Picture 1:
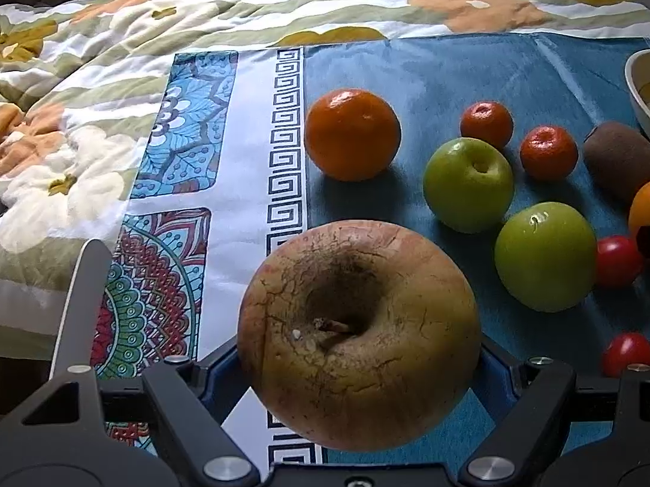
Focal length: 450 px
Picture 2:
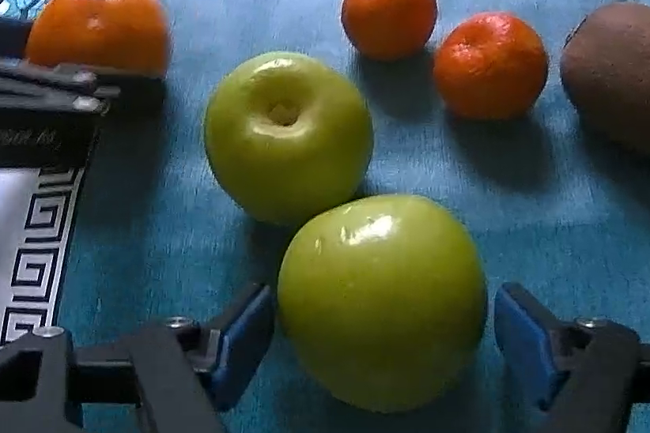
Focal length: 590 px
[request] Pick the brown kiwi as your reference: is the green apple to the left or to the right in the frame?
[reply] left
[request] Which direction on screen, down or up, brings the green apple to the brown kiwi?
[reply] up
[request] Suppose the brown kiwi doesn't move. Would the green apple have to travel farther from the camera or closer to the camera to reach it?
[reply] farther
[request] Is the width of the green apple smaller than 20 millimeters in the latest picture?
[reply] no
